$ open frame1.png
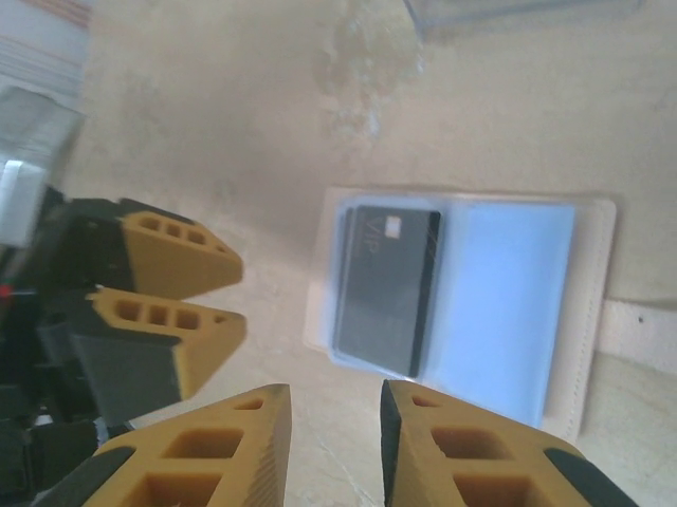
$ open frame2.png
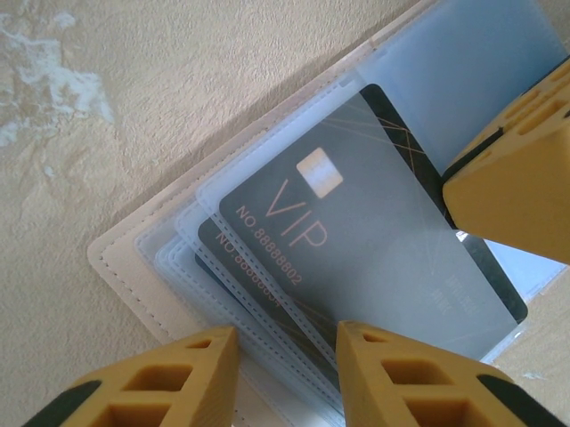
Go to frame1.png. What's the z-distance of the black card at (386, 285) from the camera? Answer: Around 228 mm.
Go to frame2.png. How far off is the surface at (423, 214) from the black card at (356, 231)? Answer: Around 21 mm.
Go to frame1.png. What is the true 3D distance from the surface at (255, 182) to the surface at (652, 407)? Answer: Around 273 mm.
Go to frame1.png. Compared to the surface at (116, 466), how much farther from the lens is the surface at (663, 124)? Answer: Around 105 mm.
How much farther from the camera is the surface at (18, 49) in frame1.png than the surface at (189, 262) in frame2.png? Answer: 496 mm.
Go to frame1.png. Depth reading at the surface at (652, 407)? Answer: Around 160 mm.
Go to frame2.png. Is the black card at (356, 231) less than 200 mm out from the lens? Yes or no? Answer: Yes.
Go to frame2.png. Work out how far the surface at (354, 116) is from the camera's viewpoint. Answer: Around 96 mm.
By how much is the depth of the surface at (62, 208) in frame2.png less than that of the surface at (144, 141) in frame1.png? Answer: 361 mm.
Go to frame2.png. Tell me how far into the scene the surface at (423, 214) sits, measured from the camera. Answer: Around 100 mm.
